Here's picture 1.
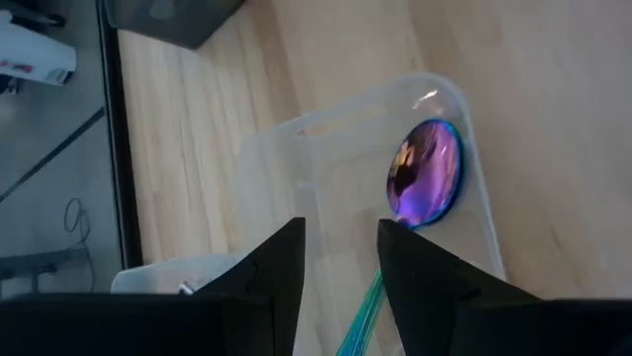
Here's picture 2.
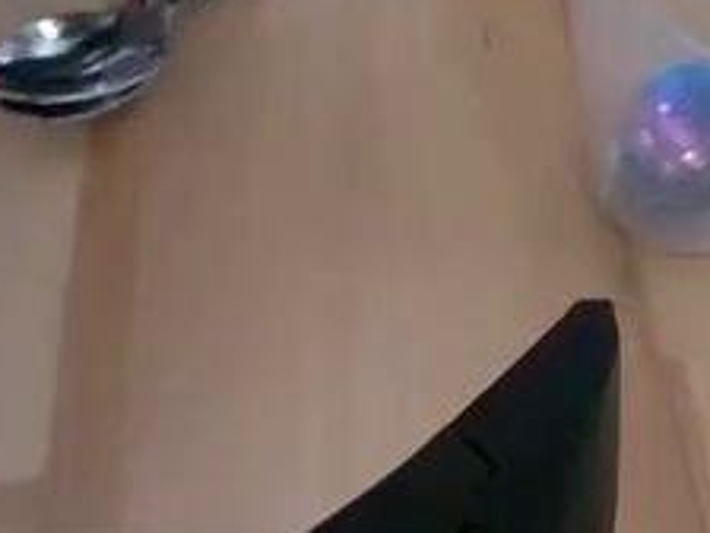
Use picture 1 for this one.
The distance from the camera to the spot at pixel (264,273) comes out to 6.7 centimetres.
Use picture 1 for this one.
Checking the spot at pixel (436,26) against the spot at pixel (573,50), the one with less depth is the spot at pixel (573,50).
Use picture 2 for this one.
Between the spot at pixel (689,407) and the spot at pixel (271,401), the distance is 9.8 centimetres.
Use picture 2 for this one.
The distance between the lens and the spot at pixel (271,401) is 24.6 centimetres.
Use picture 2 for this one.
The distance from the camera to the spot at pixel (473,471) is 6.9 centimetres.
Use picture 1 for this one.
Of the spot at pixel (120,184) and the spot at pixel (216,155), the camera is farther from the spot at pixel (120,184).
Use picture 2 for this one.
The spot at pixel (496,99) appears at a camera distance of 29.3 centimetres.
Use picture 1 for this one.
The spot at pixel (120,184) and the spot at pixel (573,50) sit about 46.6 centimetres from each other.
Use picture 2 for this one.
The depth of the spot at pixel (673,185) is 24.5 centimetres.
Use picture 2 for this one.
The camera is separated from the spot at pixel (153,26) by 29.8 centimetres.
